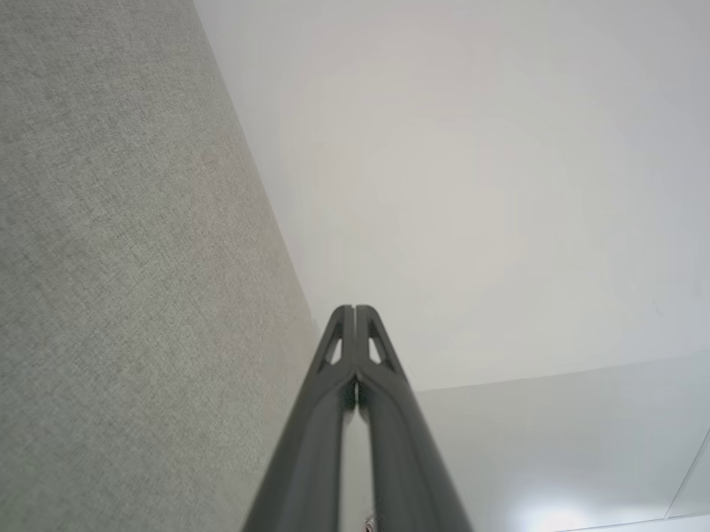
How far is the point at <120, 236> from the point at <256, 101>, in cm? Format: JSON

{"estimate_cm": 41.7}

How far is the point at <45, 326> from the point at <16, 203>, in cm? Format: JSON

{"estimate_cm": 5.1}

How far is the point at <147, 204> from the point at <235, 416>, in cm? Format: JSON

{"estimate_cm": 15.6}

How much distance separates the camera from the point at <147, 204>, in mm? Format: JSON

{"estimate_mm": 210}

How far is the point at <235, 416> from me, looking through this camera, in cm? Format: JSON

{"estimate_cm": 25.9}

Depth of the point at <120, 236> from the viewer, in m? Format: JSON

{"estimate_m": 0.188}

